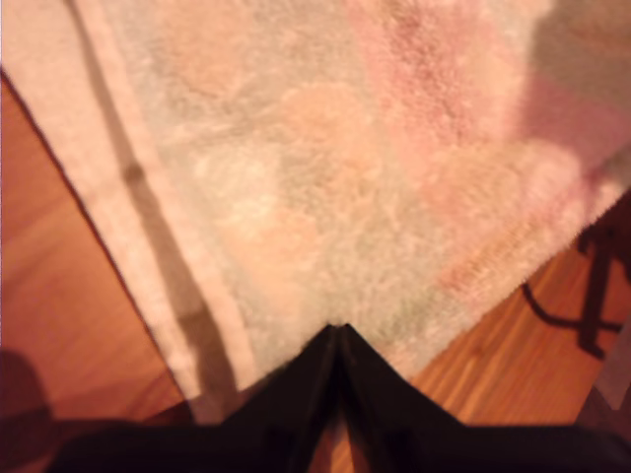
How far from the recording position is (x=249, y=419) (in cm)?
8.1

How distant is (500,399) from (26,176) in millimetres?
165

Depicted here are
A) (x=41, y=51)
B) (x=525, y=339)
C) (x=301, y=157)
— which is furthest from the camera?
(x=525, y=339)

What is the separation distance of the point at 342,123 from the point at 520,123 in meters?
0.084

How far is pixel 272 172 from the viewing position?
0.417 ft

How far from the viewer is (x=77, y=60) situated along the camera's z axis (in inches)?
4.15

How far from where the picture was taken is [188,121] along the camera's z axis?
0.380ft

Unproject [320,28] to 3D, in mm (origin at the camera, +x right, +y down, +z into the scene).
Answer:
(-2, -66, 135)

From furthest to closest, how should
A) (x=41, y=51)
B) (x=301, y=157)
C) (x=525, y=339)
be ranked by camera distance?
(x=525, y=339), (x=301, y=157), (x=41, y=51)

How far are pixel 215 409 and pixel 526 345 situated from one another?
0.404 feet

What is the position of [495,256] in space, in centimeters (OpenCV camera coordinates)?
(6.2, 0.4, 16.3)

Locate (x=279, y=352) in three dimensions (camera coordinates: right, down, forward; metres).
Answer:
(-0.013, 0.029, 0.120)

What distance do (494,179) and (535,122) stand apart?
3.8cm

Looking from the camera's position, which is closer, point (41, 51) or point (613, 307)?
point (41, 51)

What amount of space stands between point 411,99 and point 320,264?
0.069 metres

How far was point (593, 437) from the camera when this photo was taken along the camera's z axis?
0.055 metres

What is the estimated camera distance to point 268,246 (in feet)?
0.409

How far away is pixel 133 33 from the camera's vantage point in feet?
0.358

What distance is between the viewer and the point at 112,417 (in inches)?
4.23

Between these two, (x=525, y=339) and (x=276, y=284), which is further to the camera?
(x=525, y=339)

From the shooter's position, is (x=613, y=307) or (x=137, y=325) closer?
(x=137, y=325)

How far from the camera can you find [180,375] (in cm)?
11.2

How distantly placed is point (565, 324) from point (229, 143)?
15.5 centimetres
